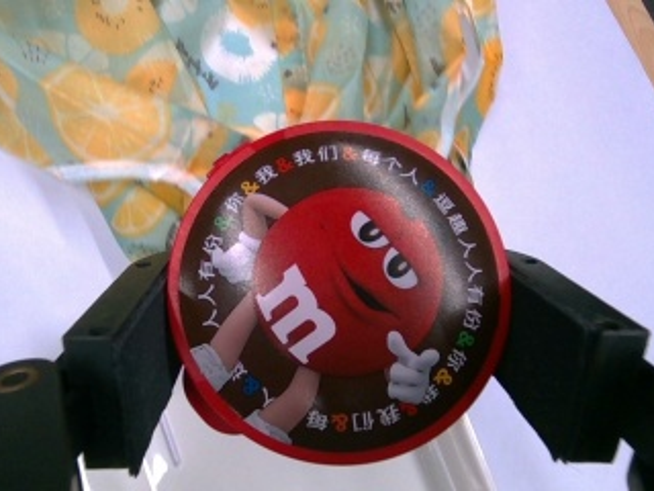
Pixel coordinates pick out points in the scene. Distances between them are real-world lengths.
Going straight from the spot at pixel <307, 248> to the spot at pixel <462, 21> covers 205 mm.
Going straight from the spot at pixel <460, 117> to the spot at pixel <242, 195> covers 215 mm.
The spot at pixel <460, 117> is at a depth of 263 mm.
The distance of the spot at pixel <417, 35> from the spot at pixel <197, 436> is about 236 mm.
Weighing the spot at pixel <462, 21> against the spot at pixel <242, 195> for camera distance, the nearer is the spot at pixel <242, 195>.
